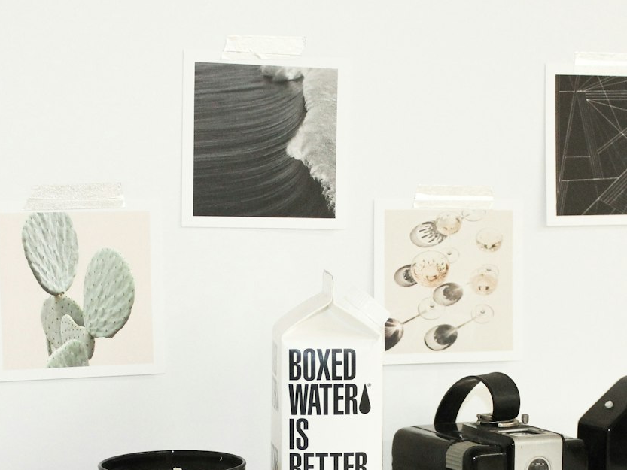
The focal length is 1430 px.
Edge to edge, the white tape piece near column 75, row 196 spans 1.6 centimetres.
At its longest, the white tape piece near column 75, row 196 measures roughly 6.0 centimetres.
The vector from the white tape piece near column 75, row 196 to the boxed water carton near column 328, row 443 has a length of 23.3 centimetres.
